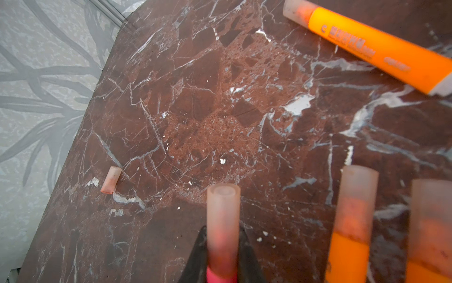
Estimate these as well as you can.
Question: Which side of the pinkish pen cap at (115, 171), right or left from the camera's view, can a gripper come in from sideways with no risk of bumping the translucent pen cap at (355, 207)?
Answer: left

Question: Moving the translucent pen cap at (355, 207) and the pinkish pen cap at (115, 171) only sideways so that one eclipses the other as seen from the camera, which gets eclipsed, the translucent pen cap at (355, 207) or the pinkish pen cap at (115, 171)?
Answer: the pinkish pen cap

Question: In a re-render with exponential distance fog, which would show stronger contrast, the translucent pen cap at (355, 207) or the pinkish pen cap at (115, 171)?
Answer: the translucent pen cap

Question: Scanning the photo from the right edge inward, does the translucent pen cap at (355, 207) show up earlier than the pinkish pen cap at (115, 171)?
Answer: yes

